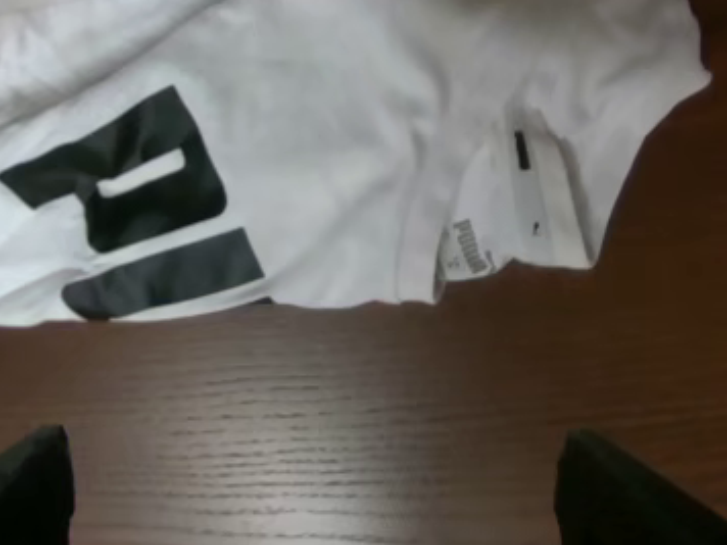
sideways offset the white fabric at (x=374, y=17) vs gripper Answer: Right: 0.020 meters.
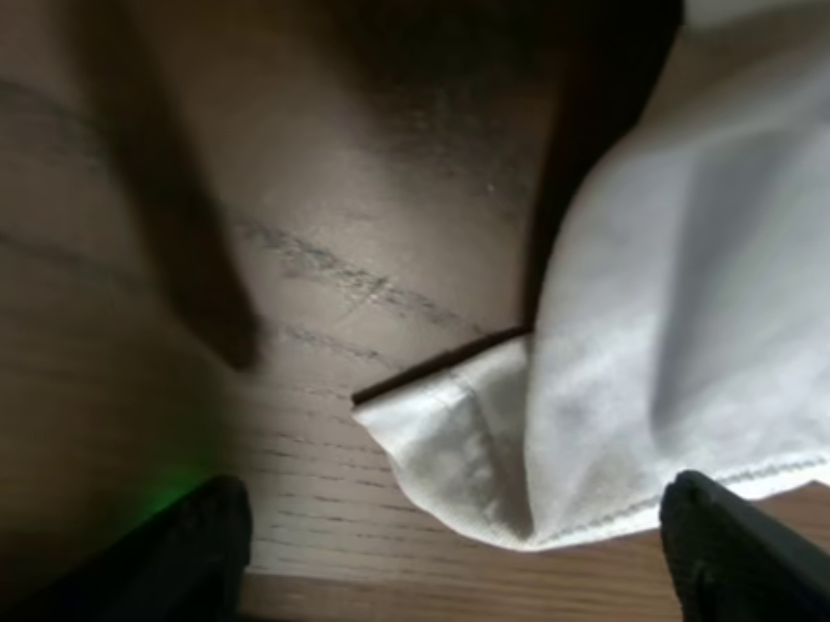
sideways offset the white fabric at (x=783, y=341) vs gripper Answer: Right: 0.060 meters.
